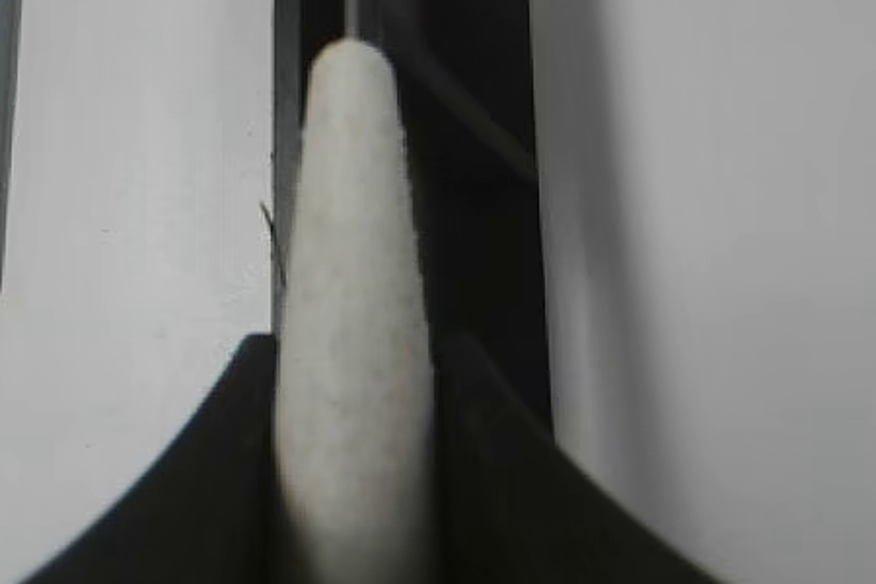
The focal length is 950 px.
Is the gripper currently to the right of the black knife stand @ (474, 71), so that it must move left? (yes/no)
no

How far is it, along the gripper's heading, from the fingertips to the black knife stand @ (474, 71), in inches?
7.0 inches

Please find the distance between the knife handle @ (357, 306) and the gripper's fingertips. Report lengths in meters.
0.028 meters

